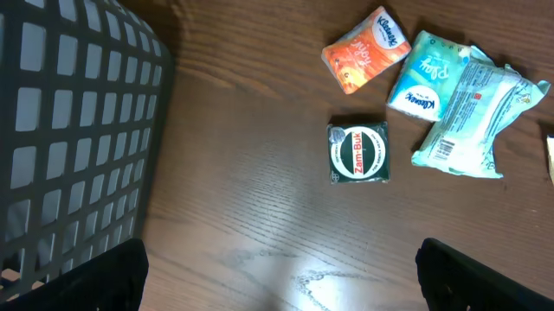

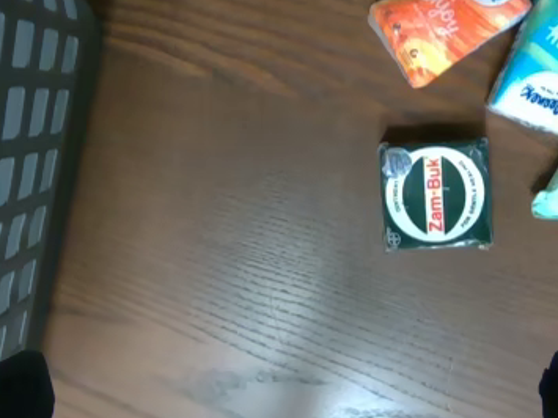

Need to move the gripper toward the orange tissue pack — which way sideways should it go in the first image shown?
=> right
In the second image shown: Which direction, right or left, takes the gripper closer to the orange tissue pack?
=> right
